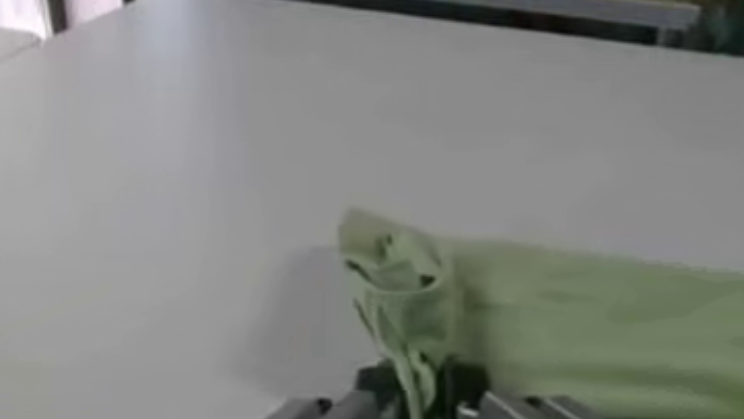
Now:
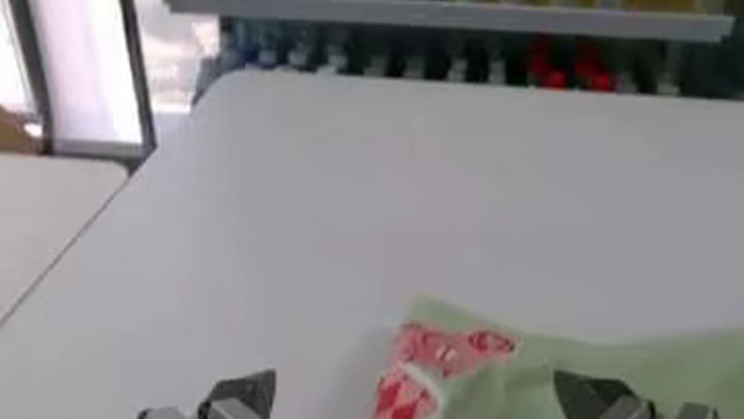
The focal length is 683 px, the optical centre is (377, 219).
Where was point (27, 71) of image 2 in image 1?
[52, 31]
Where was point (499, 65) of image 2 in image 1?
hidden
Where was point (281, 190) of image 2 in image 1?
[167, 66]
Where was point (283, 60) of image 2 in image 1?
hidden
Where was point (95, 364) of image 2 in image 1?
out of view
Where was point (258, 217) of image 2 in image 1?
[137, 81]
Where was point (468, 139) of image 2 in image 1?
[356, 48]
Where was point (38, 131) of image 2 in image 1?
hidden
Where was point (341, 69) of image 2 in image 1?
hidden
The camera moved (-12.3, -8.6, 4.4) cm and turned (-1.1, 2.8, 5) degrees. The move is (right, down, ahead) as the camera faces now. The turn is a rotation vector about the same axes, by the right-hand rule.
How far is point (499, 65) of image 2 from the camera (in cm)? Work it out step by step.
In image 1: hidden, so can't triangulate
Depth by eye ≈ 120.9 cm
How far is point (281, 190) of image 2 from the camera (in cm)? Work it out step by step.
In image 1: (167, 66)
Lens distortion: small
Corrected for the turn = (167, 66) rotated by (1.1, -2.8, -5) degrees = (115, 70)
Disparity in x = 115 - 281 = -166 px
Pixels from centre = 115 - 377 = -262 px
Depth = (focal length × move right - pixels from centre × move ahead) / disparity = (683 × (-12.3) - (-262) × 4.4) / (-166) = (-8400.9 - (-1152.8)) / (-166) = -7248.1 / (-166) = 43.7 cm
